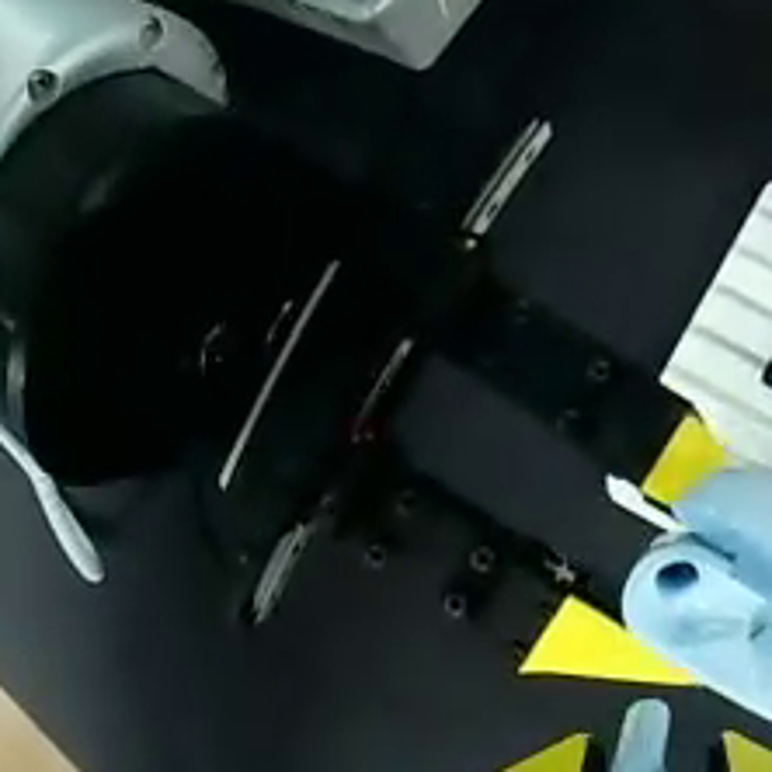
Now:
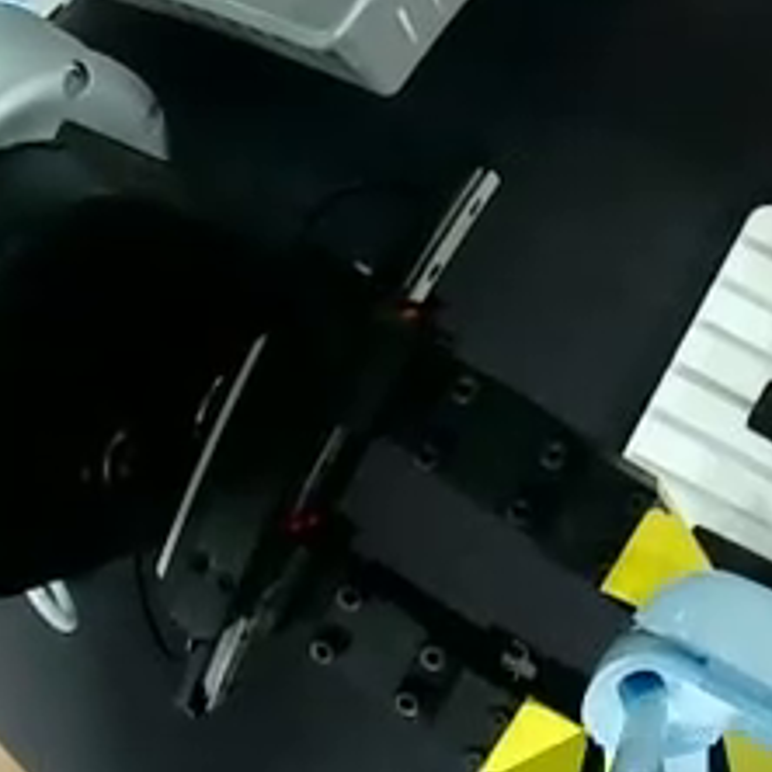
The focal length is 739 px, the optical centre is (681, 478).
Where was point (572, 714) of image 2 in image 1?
[611, 609]
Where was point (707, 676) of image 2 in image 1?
[737, 567]
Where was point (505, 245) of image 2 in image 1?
[546, 199]
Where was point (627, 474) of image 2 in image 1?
[666, 388]
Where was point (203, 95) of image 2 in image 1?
[237, 66]
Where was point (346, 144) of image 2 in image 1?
[379, 114]
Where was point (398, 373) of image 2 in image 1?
[459, 293]
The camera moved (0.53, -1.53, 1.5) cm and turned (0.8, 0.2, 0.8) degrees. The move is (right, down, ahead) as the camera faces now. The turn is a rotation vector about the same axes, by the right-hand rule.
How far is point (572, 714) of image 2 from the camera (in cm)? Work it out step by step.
In image 1: (611, 609)
Lens distortion: too large to triangulate
Depth by eye ≈ 13.3 cm
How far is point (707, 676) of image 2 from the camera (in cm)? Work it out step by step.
In image 1: (737, 567)
Lens distortion: small
With the camera's turn undone = (737, 567) rotated by (-0.8, -0.2, -0.8) degrees = (736, 577)
Disparity in y = 577 - 676 = -99 px
Pixels from centre = 577 - 478 = 99 px
Depth = (focal length * move down - pixels from centre * move ahead) / disparity = (739 * (-1.53) - 99 * 1.5) / (-99) = (-1130.67 - 148.5) / (-99) = -1279.17 / (-99) = 12.9 cm
